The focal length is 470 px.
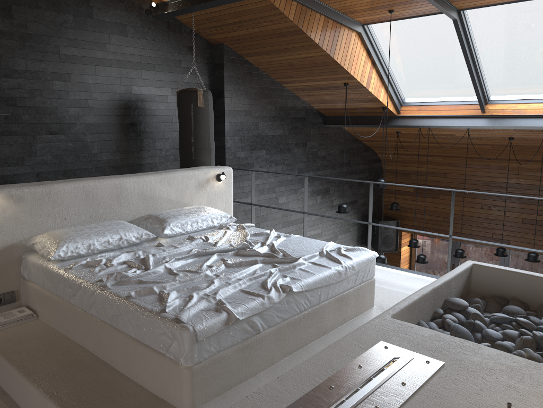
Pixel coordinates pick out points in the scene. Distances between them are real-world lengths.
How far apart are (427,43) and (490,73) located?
93cm

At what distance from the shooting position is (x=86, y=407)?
2312mm

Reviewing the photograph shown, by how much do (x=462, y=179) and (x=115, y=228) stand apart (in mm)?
7410

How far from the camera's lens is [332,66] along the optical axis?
6.32 meters

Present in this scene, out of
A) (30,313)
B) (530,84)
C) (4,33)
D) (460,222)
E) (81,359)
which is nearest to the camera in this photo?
(81,359)

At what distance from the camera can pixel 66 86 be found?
16.6 feet

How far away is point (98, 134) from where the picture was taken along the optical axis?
17.8ft

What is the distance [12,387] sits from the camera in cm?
270

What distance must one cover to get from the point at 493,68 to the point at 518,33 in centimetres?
65

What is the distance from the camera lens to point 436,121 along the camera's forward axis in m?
7.11

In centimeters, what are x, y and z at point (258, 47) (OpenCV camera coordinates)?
(-17, -208, 629)

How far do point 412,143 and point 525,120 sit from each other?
2530 mm

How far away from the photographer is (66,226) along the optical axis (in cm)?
372

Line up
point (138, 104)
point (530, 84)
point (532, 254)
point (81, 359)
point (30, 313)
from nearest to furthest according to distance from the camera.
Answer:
point (81, 359) < point (30, 313) < point (138, 104) < point (530, 84) < point (532, 254)

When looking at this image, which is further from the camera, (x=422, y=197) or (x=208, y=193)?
(x=422, y=197)

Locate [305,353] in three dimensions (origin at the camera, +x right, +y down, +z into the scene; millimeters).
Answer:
(204, 905, 2842)

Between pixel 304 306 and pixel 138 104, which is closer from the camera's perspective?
pixel 304 306

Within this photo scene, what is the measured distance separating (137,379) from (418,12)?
5.25 metres

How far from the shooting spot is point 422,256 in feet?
25.0

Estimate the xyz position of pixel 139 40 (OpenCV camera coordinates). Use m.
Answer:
(-1.60, -1.96, 5.68)

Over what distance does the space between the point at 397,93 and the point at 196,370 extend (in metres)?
6.13

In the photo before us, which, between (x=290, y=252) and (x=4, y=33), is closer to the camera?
(x=290, y=252)

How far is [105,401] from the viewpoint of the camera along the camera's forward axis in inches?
92.8
